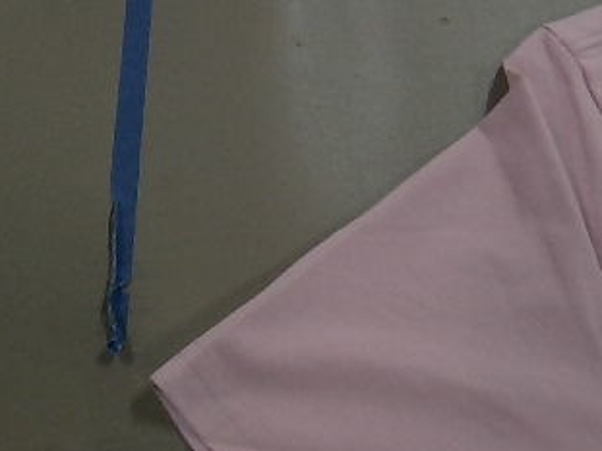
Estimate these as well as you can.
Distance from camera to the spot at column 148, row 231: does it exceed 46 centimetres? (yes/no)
no
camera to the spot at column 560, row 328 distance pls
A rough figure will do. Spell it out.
thirty-two centimetres
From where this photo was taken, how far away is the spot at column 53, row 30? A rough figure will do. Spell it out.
thirty-three centimetres
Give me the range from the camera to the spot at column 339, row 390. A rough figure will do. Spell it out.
thirty centimetres
